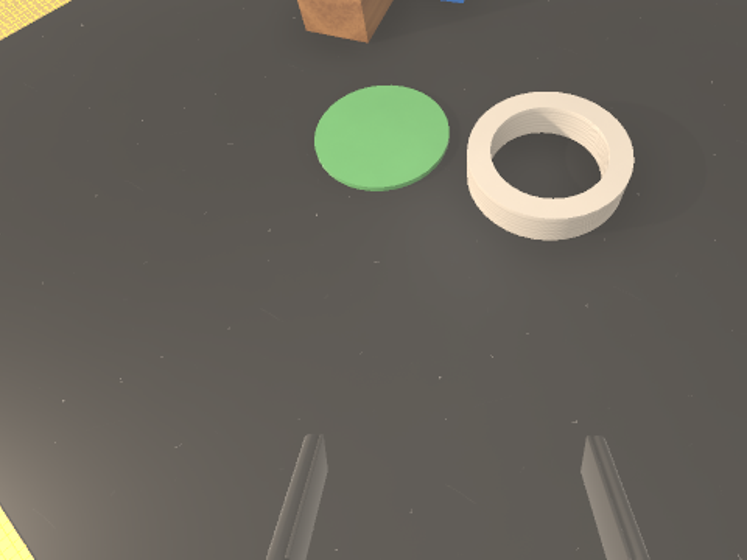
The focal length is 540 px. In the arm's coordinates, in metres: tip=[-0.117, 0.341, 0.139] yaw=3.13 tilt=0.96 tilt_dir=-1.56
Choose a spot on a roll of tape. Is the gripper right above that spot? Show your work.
Roll of tape: at (564, 123)
Where the gripper would land if it went straight down: (459, 510)
Gap right in the picture: about 0.075 m
Gap up in the picture: about 0.246 m
Picture right, in the arm's axes = (cos(yaw), sin(yaw)) = (cos(3.13), sin(3.13)) = (-1.000, 0.012)
Picture up, in the arm's axes = (-sin(yaw), cos(yaw)) = (-0.012, -1.000)
Move = gap right * picture right + gap up * picture up = 0.075 * (-1.000, 0.012) + 0.246 * (-0.012, -1.000) = (-0.078, -0.245) m
Goal = tip + move = (-0.117, 0.341) + (-0.078, -0.245) = (-0.195, 0.096) m
Length of the move = sqrt((-0.078)^2 + (-0.245)^2) = 0.257 m
Lined up (within 0.02 m)? 0.257 >= 0.02, so no
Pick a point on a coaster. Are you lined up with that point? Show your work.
Coaster: at (382, 137)
Where the gripper would land if it went straight down: (459, 510)
Gap right in the picture: about -0.052 m
Gap up in the picture: about 0.243 m
Picture right, in the arm's axes = (cos(yaw), sin(yaw)) = (cos(3.13), sin(3.13)) = (-1.000, 0.012)
Picture up, in the arm's axes = (-sin(yaw), cos(yaw)) = (-0.012, -1.000)
Move = gap right * picture right + gap up * picture up = -0.052 * (-1.000, 0.012) + 0.243 * (-0.012, -1.000) = (0.049, -0.244) m
Goal = tip + move = (-0.117, 0.341) + (0.049, -0.244) = (-0.068, 0.097) m
Length of the move = sqrt(0.049^2 + (-0.244)^2) = 0.249 m
Lined up (within 0.02 m)? 0.249 >= 0.02, so no
